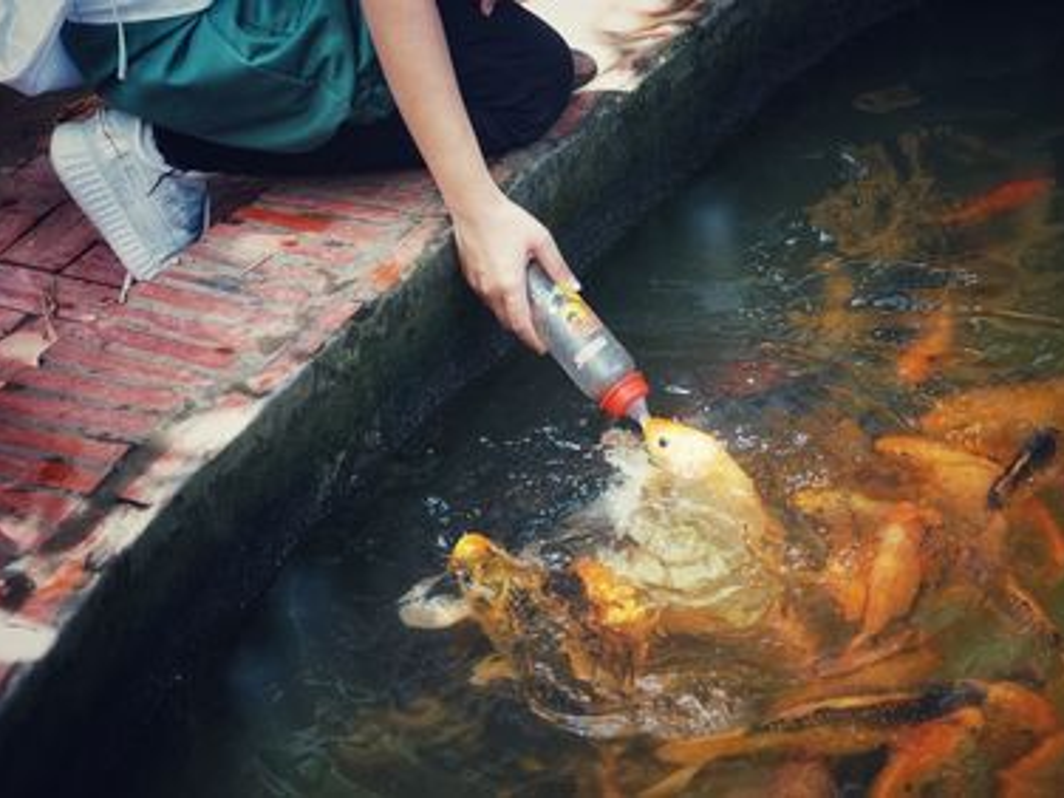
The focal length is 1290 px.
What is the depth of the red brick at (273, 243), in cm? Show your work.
Edges: (194, 249), (359, 249)
Physical size ~ 39.4 cm
Size in the image = 359 - 194 = 165 px
Distance = focal length * physical size / size in the image = 1290 * 39.4 / 165 = 308.0 cm
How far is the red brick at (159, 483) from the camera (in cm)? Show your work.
Edges: (127, 502), (193, 456)
Physical size ~ 15.6 cm
Size in the image = sqrt((193 - 127)**2 + (502 - 456)**2) = 80 px
Distance = focal length * physical size / size in the image = 1290 * 15.6 / 80 = 251.6 cm
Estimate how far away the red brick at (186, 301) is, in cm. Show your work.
Edges: (127, 294), (248, 309)
Physical size ~ 27.8 cm
Size in the image = sqrt((248 - 127)**2 + (309 - 294)**2) = 122 px
Distance = focal length * physical size / size in the image = 1290 * 27.8 / 122 = 294.0 cm
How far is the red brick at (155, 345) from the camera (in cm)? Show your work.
Edges: (96, 334), (231, 358)
Physical size ~ 29.8 cm
Size in the image = sqrt((231 - 96)**2 + (358 - 334)**2) = 137 px
Distance = focal length * physical size / size in the image = 1290 * 29.8 / 137 = 280.6 cm
